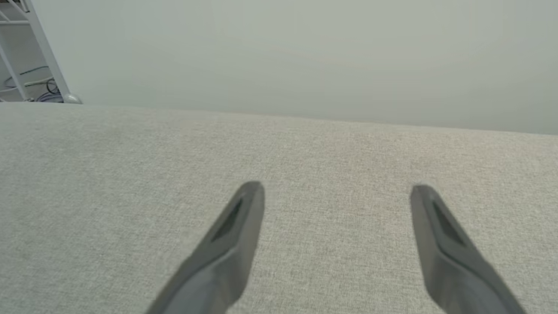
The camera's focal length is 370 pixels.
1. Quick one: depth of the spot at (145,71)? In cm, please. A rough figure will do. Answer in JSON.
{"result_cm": 78}
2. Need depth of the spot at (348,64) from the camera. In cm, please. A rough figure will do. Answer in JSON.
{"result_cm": 63}
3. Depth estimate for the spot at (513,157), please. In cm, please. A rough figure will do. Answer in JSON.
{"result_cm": 37}
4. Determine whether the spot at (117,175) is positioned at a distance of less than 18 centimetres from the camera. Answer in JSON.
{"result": false}
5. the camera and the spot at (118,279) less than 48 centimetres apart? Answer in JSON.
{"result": true}
